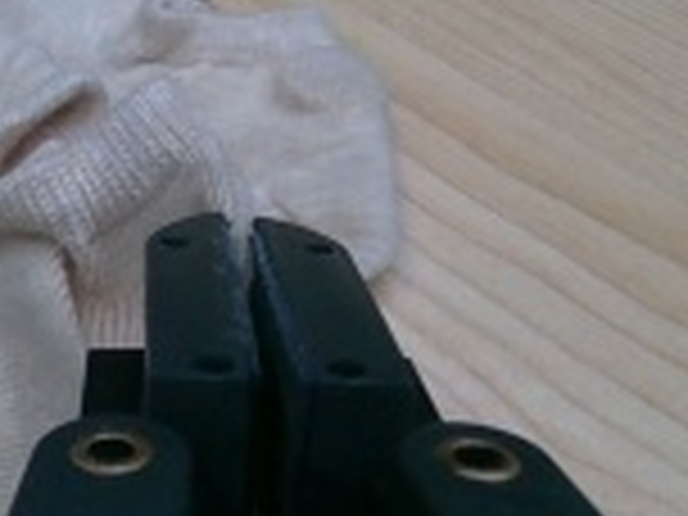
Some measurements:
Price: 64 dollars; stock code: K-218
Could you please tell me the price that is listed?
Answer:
64 dollars.
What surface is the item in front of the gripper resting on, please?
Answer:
A light wood-grain surface.
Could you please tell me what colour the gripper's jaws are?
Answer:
Black, or very dark.
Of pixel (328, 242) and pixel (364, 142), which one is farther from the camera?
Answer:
Pixel (364, 142)
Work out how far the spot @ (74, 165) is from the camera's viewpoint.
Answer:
10.8 cm
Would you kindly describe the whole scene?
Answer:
A dark two-jawed gripper reaches up from the bottom of the view towards a crumpled, pale knitted fabric item with ribbed areas. The fabric lies on a light wood-grain surface, and the image is somewhat blurry.
